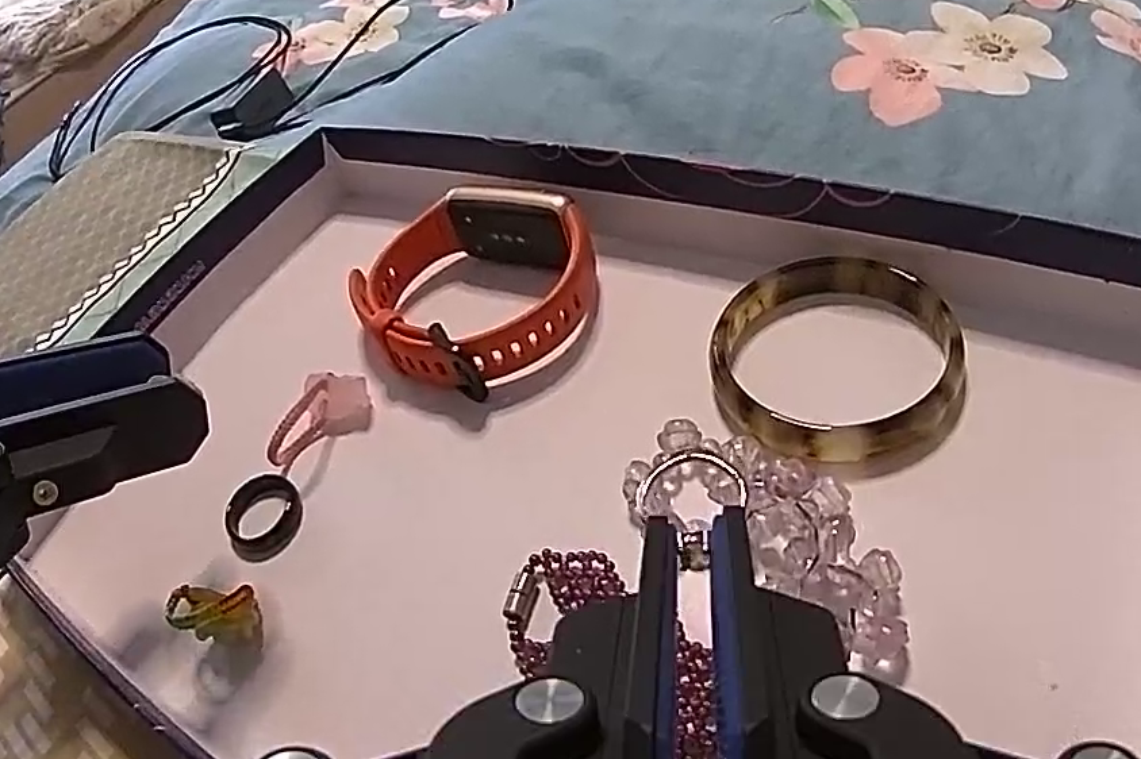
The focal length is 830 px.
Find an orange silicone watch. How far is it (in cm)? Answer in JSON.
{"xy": [519, 227], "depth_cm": 23.3}
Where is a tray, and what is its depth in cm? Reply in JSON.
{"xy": [1075, 544], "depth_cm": 15.8}
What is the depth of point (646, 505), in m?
0.178
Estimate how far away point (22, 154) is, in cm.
150.1
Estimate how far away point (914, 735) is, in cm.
7.0
